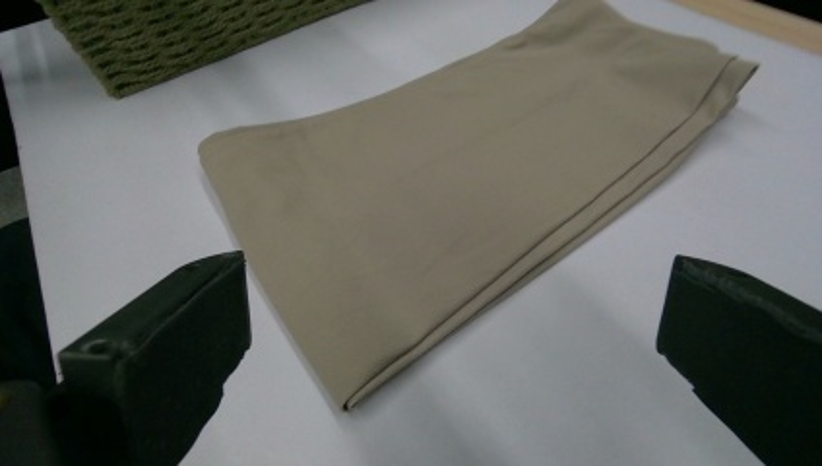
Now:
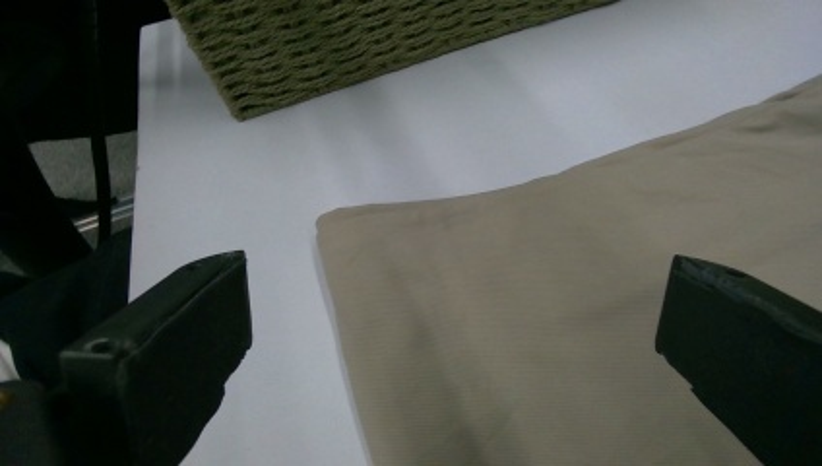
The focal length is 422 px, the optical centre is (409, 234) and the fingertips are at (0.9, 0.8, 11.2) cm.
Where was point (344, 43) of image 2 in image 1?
[203, 22]
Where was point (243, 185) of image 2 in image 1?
[129, 145]
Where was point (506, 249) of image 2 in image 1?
[349, 144]
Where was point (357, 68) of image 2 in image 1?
[220, 44]
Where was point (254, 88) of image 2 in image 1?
[126, 66]
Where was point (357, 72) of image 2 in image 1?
[221, 48]
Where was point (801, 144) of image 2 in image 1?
[540, 52]
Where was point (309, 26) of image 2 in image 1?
[168, 7]
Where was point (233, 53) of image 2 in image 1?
[100, 33]
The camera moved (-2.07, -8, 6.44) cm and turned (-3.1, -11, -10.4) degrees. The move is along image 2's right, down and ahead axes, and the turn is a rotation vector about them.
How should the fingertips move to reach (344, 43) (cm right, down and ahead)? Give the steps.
Same point in image 1: (203, 22)
Lens distortion: small
With the camera's turn undone = (203, 22) rotated by (3.1, 11, 10.4) degrees = (332, -19)
Parallax in y = -19 - 43 = -62 px
Pixels from centre = -19 - 234 = -253 px
Depth = (focal length · move down - pixels from centre · move ahead) / parallax = (422 · (-8) - (-253) · 6.44) / (-62) = (-3376 - (-1629.32)) / (-62) = -1746.68 / (-62) = 28.2 cm
Right of the camera = (x - centre x) · depth / focal length = (344 - 409) · 28.2 / 422 = -4.3 cm
Down from the camera = (y - centre y) · depth / focal length = (43 - 234) · 28.2 / 422 = -12.8 cm
From the fingertips = (right, down, depth) - fingertips = (-4.3, -12.8, 28.2) - (0.9, 0.8, 11.2) = (-5.2, -13.6, 17.0) cm
Would closing now pinch that exact spot? no
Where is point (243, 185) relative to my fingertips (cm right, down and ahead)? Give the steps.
Same point in image 1: (129, 145)
Lens distortion: small
With the camera's turn undone = (129, 145) rotated by (3.1, 11, 10.4) degrees = (250, 92)
Parallax in y = 92 - 185 = -93 px
Pixels from centre = 92 - 234 = -142 px
Depth = (focal length · move down - pixels from centre · move ahead) / parallax = (422 · (-8) - (-142) · 6.44) / (-93) = (-3376 - (-914.48)) / (-93) = -2461.52 / (-93) = 26.5 cm
Right of the camera = (x - centre x) · depth / focal length = (243 - 409) · 26.5 / 422 = -10.4 cm
Down from the camera = (y - centre y) · depth / focal length = (185 - 234) · 26.5 / 422 = -3.1 cm
From the fingertips = (right, down, depth) - fingertips = (-10.4, -3.1, 26.5) - (0.9, 0.8, 11.2) = (-11.3, -3.9, 15.3) cm
Would closing now pinch that exact spot? no
